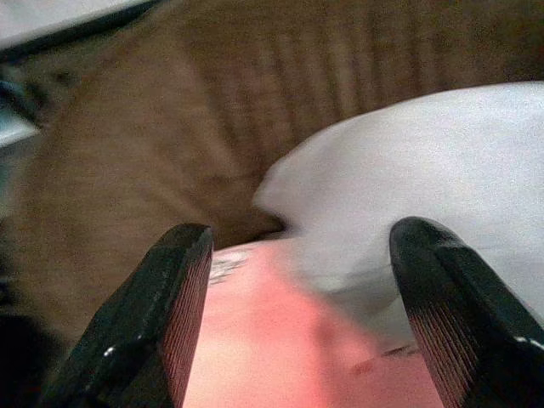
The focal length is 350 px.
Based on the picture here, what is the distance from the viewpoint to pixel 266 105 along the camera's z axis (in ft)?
1.561

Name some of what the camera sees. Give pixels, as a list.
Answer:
- pillows (408, 170)

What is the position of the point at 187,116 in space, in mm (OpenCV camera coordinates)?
(-110, -113, 446)

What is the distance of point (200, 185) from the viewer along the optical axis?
1.540 feet

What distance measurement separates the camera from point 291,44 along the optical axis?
451 millimetres

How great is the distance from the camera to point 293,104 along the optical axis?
47.6cm

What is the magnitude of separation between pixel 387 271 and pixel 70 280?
396mm

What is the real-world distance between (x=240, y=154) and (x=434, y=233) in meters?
0.422

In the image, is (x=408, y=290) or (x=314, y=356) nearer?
(x=408, y=290)

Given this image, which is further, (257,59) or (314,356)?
(257,59)

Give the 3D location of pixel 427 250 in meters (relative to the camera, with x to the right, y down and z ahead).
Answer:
(0.035, 0.010, 0.079)

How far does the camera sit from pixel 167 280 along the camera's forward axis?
0.068m

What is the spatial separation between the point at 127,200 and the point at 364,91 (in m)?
0.331

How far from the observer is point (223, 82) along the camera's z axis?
1.498 feet

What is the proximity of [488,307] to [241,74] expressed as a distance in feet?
1.473

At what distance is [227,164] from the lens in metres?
0.487

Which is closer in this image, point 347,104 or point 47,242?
point 47,242

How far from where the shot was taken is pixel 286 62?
45.8 cm
